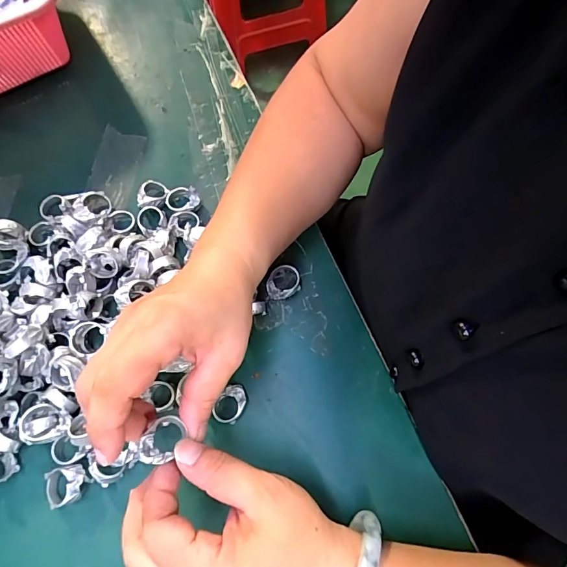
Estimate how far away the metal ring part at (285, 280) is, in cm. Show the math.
Edges: (283, 264), (283, 300)
Actual span ≈ 2.9 cm
Span in the image = 300 - 264 = 36 px
Focal length ≈ 390 px
Depth = focal length × actual span / span in the image = 390 × 2.9 / 36 = 31.4 cm
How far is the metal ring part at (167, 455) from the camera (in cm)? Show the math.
Edges: (161, 416), (161, 464)
Actual span ≈ 2.7 cm
Span in the image = 464 - 416 = 48 px
Depth = focal length × actual span / span in the image = 390 × 2.7 / 48 = 21.9 cm
